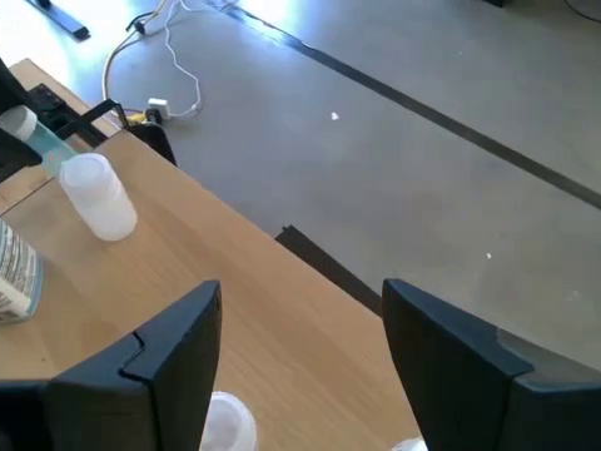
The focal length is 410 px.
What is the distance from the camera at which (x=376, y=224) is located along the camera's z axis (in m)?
1.48

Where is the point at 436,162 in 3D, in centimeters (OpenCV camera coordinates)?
(53.3, -25.1, 164.8)

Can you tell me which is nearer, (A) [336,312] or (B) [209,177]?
(A) [336,312]

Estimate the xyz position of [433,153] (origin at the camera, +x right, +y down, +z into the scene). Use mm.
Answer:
(531, -290, 1672)

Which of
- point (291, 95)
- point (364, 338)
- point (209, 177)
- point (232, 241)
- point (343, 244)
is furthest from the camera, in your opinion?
point (291, 95)

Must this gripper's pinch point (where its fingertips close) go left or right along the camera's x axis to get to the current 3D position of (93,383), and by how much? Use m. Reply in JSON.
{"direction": "left", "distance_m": 0.031}

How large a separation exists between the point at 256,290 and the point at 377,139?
152.1 centimetres

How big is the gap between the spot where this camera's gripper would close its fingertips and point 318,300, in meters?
0.16

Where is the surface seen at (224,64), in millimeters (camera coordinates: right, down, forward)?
(-366, -772, 1917)

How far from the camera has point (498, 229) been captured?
149.3 centimetres

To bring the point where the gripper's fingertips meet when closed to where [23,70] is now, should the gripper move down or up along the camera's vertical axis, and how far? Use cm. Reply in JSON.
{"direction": "up", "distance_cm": 26.1}

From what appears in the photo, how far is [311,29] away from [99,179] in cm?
210.6

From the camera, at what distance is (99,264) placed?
27.4 centimetres

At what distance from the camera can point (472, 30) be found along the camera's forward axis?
2142mm

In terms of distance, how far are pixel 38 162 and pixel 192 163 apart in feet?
4.48

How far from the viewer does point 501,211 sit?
1.54 metres

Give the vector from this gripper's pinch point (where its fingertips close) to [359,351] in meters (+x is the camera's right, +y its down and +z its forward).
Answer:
(0.034, 0.059, 0.145)

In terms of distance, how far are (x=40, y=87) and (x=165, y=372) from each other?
63.9 cm

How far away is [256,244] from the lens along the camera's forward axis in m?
0.29

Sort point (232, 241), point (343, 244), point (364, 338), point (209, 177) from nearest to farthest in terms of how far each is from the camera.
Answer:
point (364, 338)
point (232, 241)
point (343, 244)
point (209, 177)

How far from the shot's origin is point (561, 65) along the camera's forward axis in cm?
201.0

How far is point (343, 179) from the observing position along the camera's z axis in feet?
5.17

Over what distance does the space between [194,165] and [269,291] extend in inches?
54.84

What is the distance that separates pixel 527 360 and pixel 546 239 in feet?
5.38

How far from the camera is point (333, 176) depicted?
5.191ft

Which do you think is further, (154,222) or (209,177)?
(209,177)

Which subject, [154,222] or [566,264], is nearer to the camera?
[154,222]
